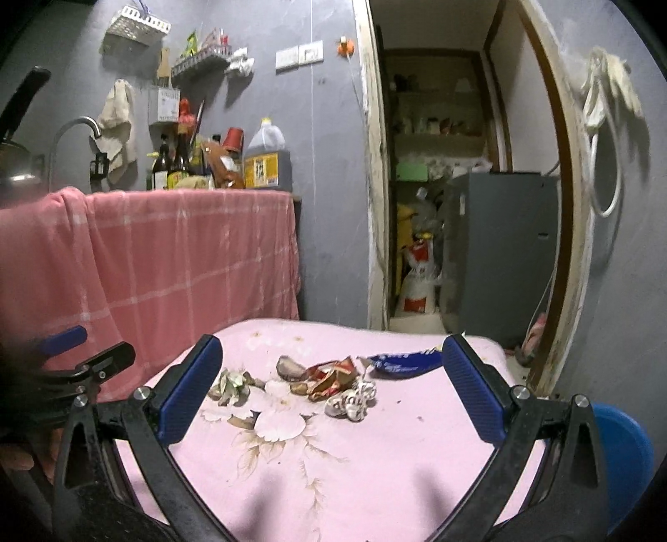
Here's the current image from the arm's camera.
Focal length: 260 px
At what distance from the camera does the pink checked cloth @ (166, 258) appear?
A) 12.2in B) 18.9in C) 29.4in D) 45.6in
A)

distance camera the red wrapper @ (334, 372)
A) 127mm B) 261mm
B)

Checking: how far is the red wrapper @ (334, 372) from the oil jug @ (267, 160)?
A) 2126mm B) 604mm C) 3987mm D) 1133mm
B)

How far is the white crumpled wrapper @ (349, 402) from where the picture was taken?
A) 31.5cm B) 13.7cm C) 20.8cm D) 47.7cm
C)

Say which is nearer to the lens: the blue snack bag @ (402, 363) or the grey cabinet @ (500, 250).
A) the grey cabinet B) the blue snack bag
B)

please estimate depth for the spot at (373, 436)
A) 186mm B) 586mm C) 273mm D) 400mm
A)

